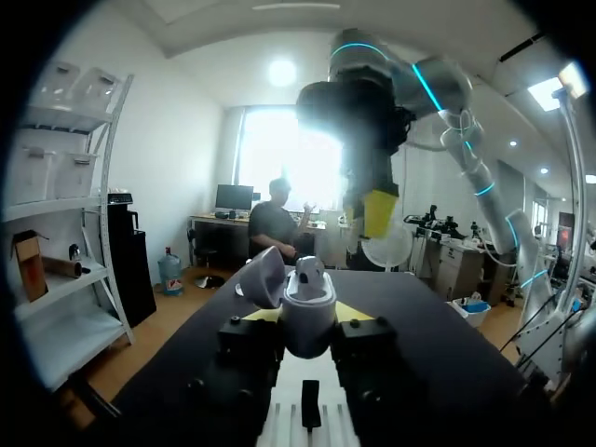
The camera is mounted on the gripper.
Relative to the camera, the spot at column 326, row 98 sits at a depth of 0.5 ft.
Relative to the camera, the spot at column 432, row 139 sits at a depth of 8.0 ft.
Relative to the camera, the spot at column 334, row 388 sits at a depth of 0.7 ft.
